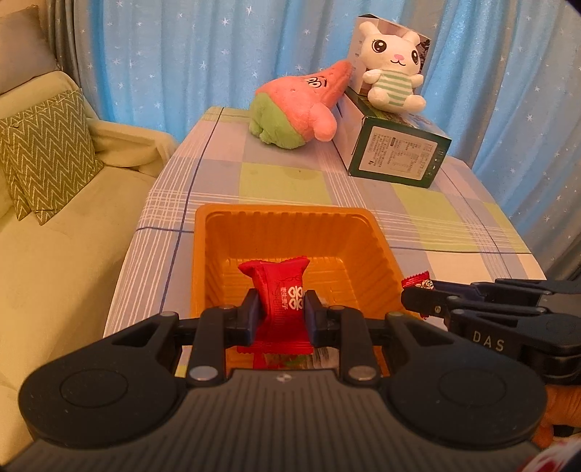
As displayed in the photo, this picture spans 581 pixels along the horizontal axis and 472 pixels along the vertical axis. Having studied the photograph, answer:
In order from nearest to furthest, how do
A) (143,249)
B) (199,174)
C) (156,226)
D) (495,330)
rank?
(495,330)
(143,249)
(156,226)
(199,174)

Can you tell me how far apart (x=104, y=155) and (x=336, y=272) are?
1.04 metres

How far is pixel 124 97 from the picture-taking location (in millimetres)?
909

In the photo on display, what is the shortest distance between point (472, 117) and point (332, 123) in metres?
0.55

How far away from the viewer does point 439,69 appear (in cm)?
62.3

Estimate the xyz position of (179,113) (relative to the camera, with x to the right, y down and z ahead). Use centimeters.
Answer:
(-40.7, -45.6, 93.7)

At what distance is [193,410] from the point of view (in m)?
0.05

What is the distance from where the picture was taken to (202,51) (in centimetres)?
73.4

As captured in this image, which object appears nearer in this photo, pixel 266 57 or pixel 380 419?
pixel 380 419

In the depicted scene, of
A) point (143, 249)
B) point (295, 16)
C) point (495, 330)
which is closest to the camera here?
point (495, 330)

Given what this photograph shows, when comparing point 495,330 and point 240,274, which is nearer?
point 495,330

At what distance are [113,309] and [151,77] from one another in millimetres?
958

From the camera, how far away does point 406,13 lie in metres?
0.50

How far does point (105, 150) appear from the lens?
89.7 centimetres

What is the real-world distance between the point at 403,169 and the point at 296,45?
0.52m

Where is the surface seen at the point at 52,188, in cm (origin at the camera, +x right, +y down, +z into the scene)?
(-80.0, -14.1, 67.6)

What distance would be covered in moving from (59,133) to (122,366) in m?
1.02

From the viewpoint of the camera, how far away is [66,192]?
2.420 feet

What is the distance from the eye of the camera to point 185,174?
419mm

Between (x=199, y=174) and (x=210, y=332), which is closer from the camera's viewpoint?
(x=210, y=332)

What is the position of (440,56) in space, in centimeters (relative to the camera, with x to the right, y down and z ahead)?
(47.0, -51.9, 58.9)

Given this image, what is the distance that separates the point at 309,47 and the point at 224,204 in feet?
2.19

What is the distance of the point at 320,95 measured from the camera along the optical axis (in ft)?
1.62
